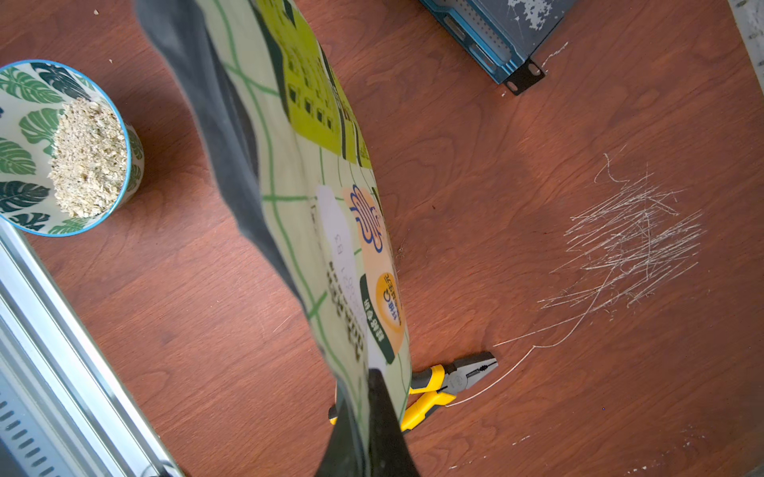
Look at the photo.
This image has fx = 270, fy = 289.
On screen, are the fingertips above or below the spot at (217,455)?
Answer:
above
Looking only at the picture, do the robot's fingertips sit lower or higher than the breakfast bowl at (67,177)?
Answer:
lower
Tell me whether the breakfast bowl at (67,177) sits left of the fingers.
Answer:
yes
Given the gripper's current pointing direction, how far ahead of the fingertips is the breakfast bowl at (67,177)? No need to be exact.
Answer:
6 in
